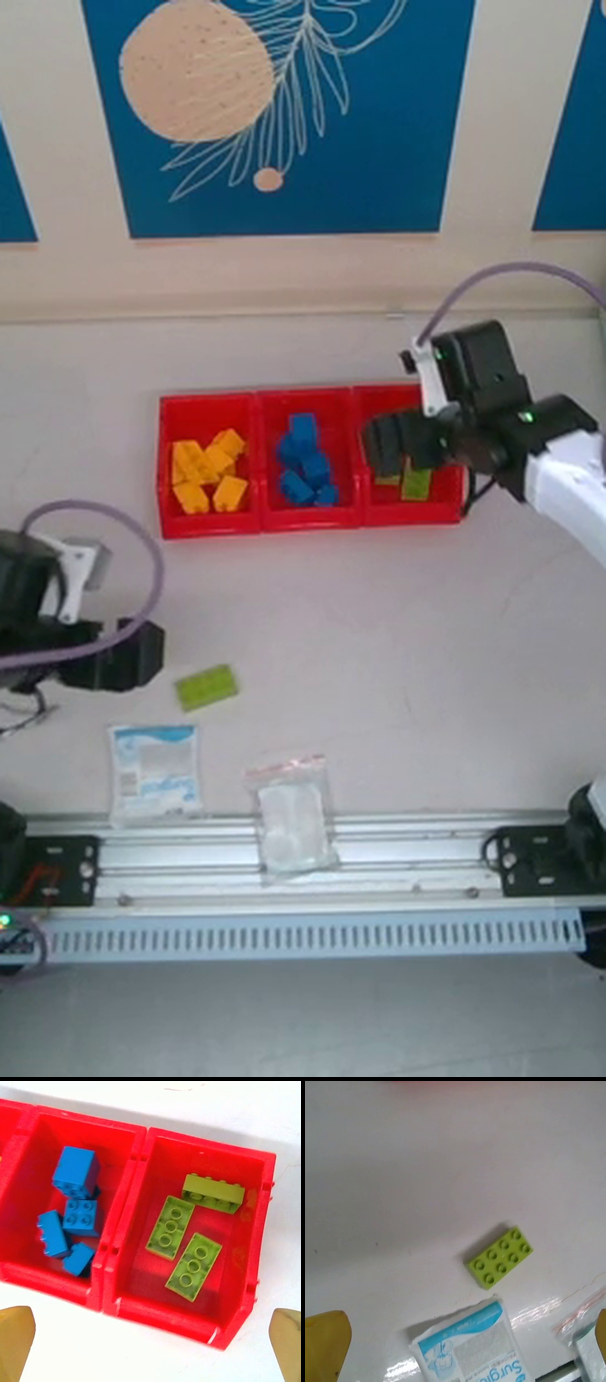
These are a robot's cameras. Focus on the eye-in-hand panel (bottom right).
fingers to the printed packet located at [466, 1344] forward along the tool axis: 9.4 cm
